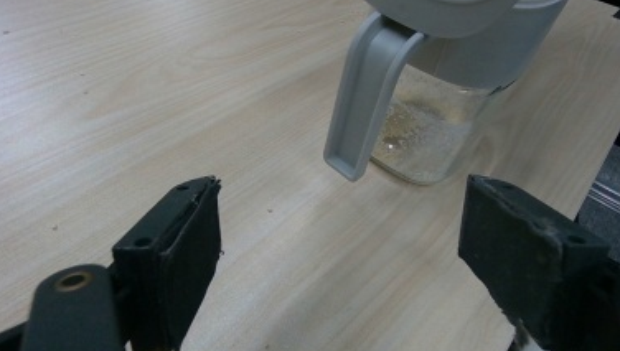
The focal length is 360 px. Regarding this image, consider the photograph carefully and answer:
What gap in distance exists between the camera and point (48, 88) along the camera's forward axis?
0.731 ft

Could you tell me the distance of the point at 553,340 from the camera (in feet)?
0.23

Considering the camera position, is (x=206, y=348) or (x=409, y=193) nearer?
(x=206, y=348)

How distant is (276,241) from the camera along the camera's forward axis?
0.17 meters

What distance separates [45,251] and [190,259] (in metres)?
0.12

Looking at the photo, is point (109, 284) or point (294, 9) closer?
point (109, 284)

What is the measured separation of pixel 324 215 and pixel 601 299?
12.8 centimetres

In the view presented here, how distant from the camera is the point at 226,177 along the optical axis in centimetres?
19.2

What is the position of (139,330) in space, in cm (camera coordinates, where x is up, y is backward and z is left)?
(-3.0, -6.9, 3.3)

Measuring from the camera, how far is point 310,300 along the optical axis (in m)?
0.15

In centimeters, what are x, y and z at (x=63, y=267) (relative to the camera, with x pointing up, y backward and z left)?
(-3.9, -15.1, 10.5)

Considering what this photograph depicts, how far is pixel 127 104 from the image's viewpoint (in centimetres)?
22.0

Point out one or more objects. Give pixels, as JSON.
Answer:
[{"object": "glass", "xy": [426, 139]}]

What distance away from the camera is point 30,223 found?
0.534 feet

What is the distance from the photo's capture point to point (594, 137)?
24.6 centimetres

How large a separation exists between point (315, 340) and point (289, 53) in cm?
21.0

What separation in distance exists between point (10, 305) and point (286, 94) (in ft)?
0.59

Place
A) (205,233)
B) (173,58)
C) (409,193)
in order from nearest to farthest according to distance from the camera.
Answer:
(205,233), (409,193), (173,58)
